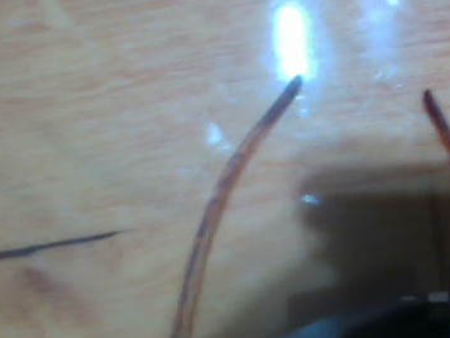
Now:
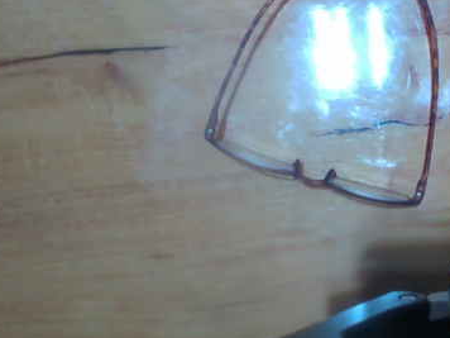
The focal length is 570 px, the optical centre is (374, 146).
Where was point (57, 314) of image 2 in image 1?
out of view
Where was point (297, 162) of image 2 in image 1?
out of view
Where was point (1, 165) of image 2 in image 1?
out of view
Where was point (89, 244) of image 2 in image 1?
out of view
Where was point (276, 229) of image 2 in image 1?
out of view
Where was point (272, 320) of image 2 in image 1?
out of view
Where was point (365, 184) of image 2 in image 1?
out of view
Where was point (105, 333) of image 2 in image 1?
out of view
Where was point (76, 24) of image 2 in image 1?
out of view
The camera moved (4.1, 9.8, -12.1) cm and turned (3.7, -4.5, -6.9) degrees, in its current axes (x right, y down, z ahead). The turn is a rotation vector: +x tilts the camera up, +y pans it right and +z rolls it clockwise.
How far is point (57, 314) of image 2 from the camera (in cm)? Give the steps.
In image 1: out of view, so can't triangulate
Depth ≈ 35.4 cm
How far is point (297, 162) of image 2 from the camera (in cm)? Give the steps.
In image 1: out of view, so can't triangulate
Depth ≈ 35.4 cm
